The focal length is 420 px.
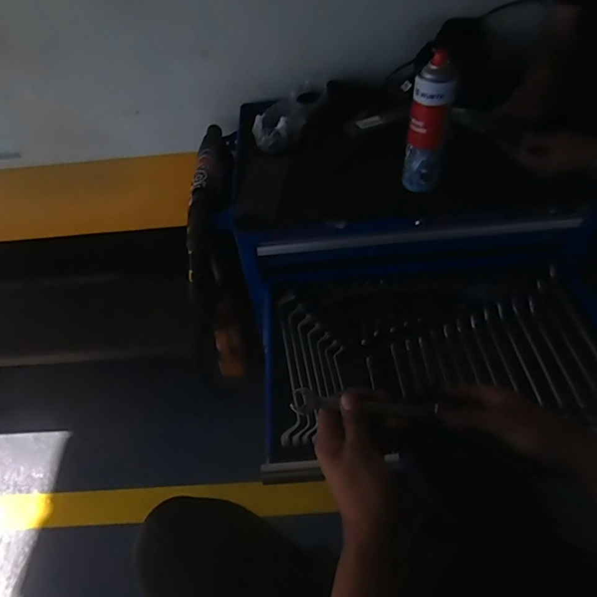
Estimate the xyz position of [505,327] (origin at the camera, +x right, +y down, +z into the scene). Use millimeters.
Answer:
(373, 54, 768)

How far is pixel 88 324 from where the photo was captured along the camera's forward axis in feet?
5.388

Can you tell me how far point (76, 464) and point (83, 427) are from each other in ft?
0.423

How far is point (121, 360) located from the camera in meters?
1.567

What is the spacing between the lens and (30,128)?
1.107 metres

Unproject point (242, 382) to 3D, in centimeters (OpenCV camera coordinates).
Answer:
(-21.5, 32.1, 160.6)

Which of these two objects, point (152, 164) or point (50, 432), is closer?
point (152, 164)

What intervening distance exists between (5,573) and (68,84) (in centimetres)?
140.7

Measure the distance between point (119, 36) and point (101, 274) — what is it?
0.866 m

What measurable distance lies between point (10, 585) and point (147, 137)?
1.364 metres

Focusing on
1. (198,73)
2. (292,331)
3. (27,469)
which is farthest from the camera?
(27,469)

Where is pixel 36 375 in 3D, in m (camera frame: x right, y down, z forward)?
(-0.927, 0.272, 1.485)

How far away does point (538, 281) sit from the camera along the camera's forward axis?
802 mm

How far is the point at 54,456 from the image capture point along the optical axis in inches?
58.83

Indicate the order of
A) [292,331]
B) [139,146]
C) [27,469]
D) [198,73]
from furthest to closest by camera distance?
[27,469] → [139,146] → [198,73] → [292,331]

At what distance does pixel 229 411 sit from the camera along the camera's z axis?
1627mm

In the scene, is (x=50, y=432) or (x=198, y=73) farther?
(x=50, y=432)

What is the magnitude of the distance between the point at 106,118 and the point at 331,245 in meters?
0.740

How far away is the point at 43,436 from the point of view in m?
1.555

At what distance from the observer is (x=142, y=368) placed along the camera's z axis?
1583mm

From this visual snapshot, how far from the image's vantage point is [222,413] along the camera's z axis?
1628 mm

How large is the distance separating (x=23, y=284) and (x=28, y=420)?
0.514 metres

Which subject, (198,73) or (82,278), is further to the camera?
(82,278)
